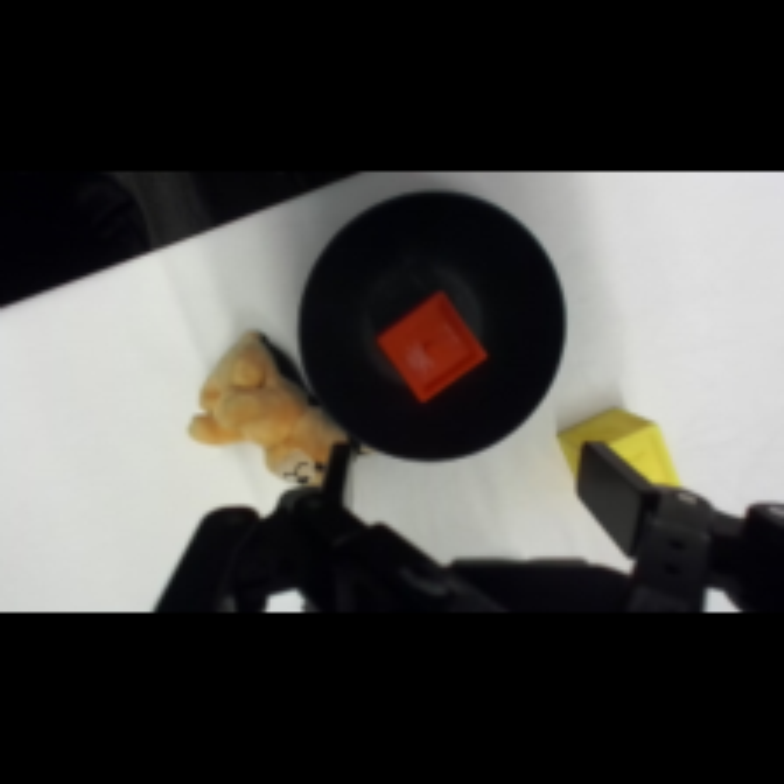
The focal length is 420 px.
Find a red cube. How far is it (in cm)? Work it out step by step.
Location: (435, 344)
Edges: (406, 313), (453, 378)
Size in the image = √((453 − 406)² + (378 − 313)²) = 80 px
Physical size ≈ 6.3 cm
Distance from the camera = focal length × physical size ÷ size in the image = 420 × 6.3 ÷ 80 = 33.1 cm
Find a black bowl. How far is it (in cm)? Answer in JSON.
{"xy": [351, 288], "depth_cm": 31.8}
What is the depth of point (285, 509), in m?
0.109
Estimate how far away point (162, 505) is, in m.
0.364
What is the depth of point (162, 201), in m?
1.069
